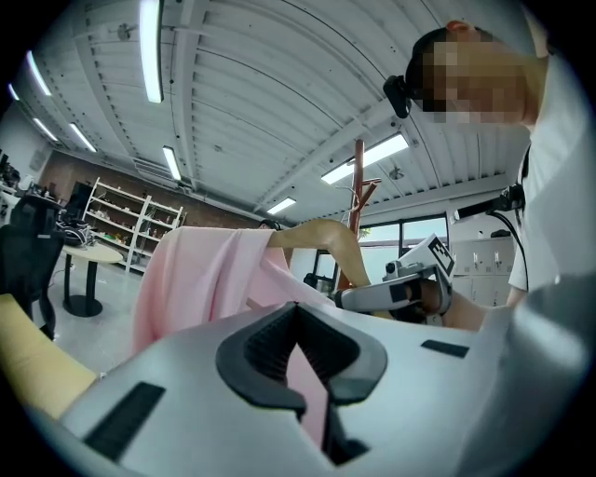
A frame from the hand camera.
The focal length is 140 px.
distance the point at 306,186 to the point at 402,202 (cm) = 211
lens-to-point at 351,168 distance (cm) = 167
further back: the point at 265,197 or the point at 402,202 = point at 265,197
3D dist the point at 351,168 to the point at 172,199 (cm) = 481
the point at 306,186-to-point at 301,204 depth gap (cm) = 94
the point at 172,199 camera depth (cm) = 334
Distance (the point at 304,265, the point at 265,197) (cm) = 252
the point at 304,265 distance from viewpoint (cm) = 468
